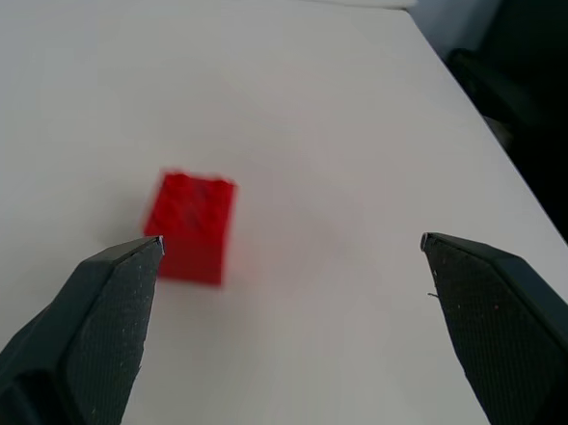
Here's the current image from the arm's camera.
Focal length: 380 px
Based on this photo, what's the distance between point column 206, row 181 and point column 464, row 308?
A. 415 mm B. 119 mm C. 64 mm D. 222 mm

B

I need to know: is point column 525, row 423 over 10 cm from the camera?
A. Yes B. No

B

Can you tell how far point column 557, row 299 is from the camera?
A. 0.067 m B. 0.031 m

A

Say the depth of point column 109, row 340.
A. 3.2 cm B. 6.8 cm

B

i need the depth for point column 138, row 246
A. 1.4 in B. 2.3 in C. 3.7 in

C

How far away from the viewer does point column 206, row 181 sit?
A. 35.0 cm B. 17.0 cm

B

